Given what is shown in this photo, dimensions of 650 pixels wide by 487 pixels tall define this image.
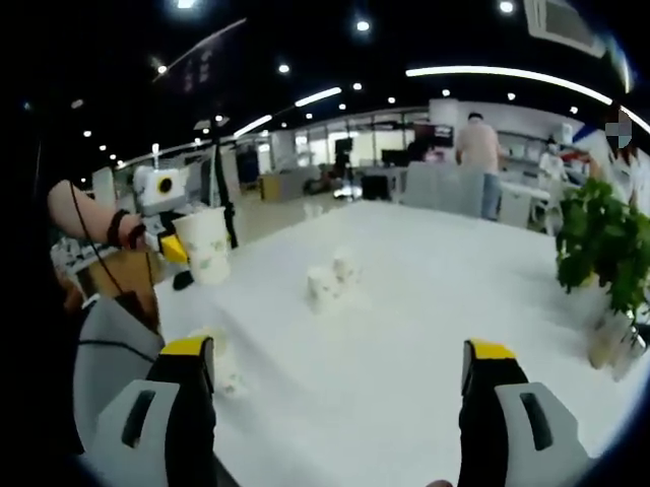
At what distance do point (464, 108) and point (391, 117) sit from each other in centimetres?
218.2

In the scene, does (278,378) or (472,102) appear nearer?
(278,378)

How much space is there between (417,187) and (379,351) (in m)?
1.01

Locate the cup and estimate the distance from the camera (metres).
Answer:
(207, 244), 0.202 metres

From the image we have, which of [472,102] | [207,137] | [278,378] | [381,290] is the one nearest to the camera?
[278,378]

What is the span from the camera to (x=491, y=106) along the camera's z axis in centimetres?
307.5

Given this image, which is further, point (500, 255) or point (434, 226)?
point (434, 226)

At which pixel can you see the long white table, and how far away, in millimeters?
(427, 304), 404 millimeters

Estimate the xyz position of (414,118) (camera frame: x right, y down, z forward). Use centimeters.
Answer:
(213.2, -348.7, 479.4)

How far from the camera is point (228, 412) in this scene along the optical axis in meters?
0.21

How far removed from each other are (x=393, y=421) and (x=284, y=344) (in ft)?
0.73

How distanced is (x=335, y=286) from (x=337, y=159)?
5.10 metres

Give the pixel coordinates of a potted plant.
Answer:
(604, 244)

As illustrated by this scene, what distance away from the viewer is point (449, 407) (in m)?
0.20

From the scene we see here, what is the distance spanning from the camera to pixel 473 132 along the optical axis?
166.3 centimetres

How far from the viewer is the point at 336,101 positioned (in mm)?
4866

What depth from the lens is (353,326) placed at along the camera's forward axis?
0.38 m

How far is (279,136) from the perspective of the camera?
19.005 feet

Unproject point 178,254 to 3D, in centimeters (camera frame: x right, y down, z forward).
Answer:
(-17.4, 0.8, 19.2)

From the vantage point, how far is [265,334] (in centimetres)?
36.5
